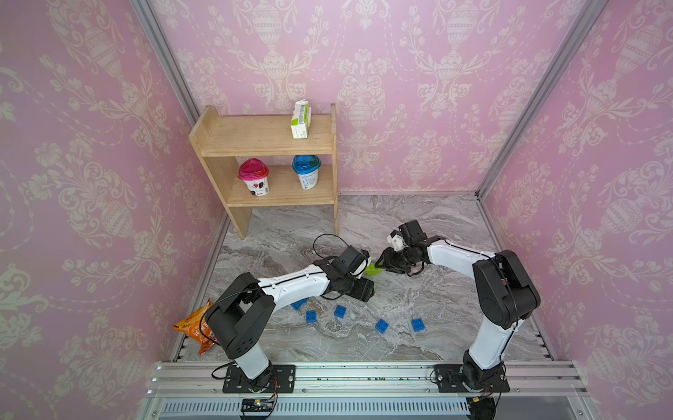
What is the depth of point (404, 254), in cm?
82.5
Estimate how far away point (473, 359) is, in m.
0.650
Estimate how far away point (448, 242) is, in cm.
68.1
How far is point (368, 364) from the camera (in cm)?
78.8
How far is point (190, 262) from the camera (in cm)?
94.7
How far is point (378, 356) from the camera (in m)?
0.794
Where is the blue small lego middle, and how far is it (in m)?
(340, 311), 0.863 m
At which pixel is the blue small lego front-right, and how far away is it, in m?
(418, 325), 0.835 m
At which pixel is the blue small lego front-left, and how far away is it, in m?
(310, 316), 0.855 m
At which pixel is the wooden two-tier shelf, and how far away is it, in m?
(212, 131), 0.801 m
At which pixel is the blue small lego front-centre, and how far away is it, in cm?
(381, 325), 83.4 cm
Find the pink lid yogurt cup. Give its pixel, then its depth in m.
(254, 171), 0.847 m
